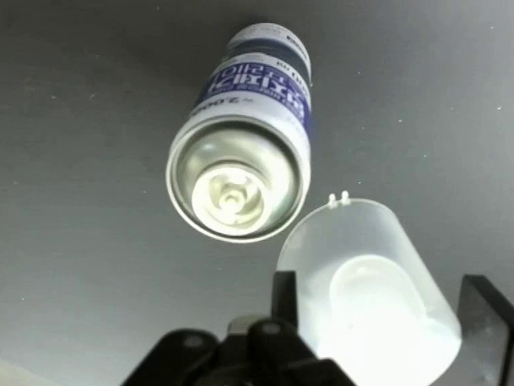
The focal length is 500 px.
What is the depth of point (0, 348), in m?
0.527
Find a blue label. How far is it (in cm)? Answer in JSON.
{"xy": [260, 78], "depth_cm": 23.0}
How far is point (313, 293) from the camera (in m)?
0.169
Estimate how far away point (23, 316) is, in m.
0.498
